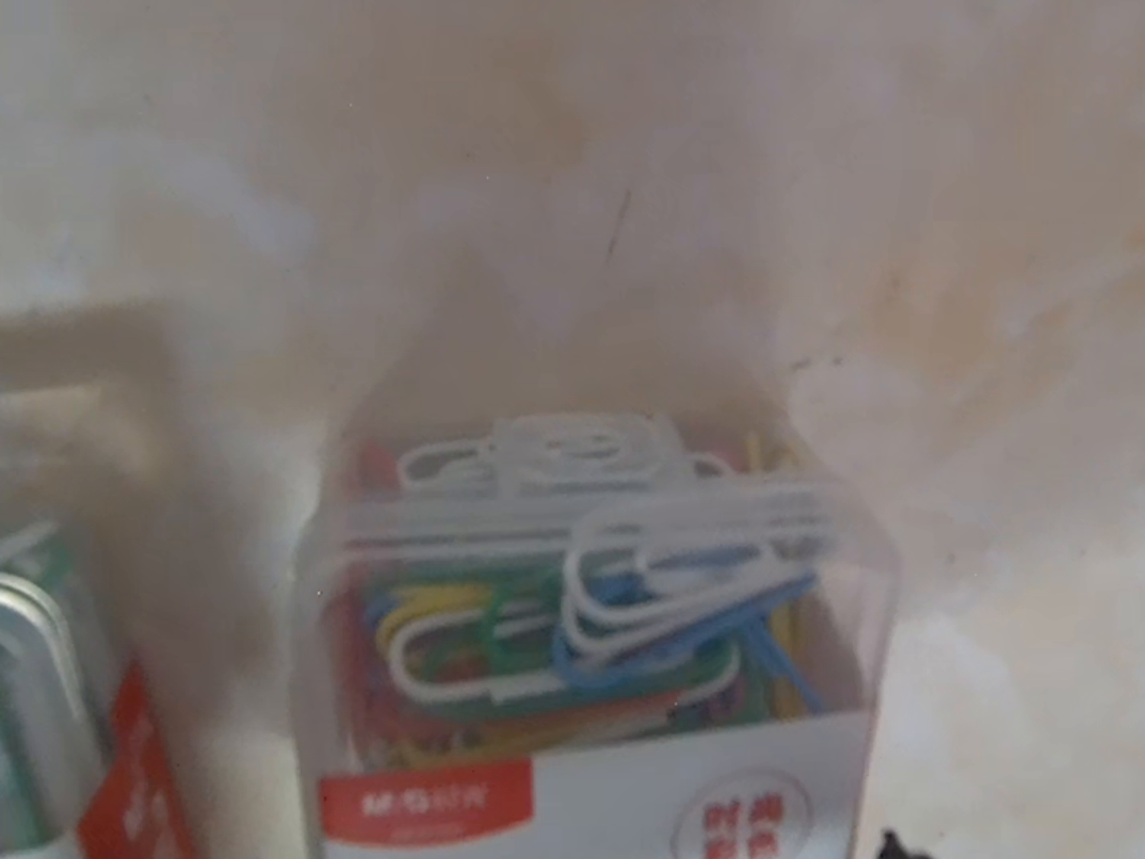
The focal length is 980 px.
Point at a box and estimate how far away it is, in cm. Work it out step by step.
Pixel: (593, 598)
Endpoints: (310, 797), (869, 749)
Size in pixels = sqrt((869 - 310)^2 + (797 - 749)^2) = 561 px
Physical size ≈ 4.8 cm
Distance = focal length * physical size / size in pixels = 980 * 4.8 / 561 = 8.4 cm
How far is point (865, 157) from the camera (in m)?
0.095
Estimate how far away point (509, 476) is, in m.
0.091
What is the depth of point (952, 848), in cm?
13.4
